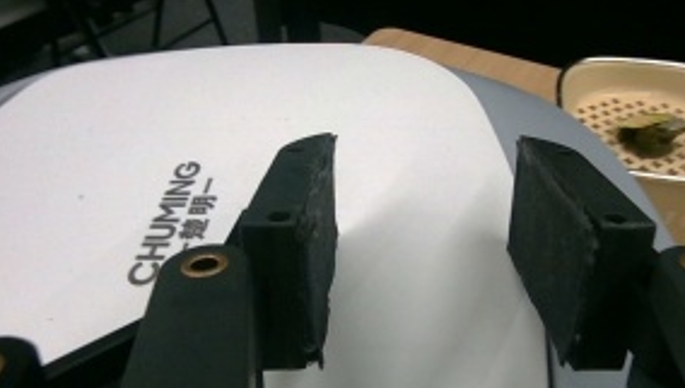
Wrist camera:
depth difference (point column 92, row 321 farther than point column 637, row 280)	33 millimetres.
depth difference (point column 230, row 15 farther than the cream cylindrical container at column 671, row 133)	1829 millimetres.
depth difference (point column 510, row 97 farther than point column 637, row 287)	86 millimetres.
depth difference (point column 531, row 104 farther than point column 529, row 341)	56 millimetres.
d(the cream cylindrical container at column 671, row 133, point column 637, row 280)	325 millimetres.
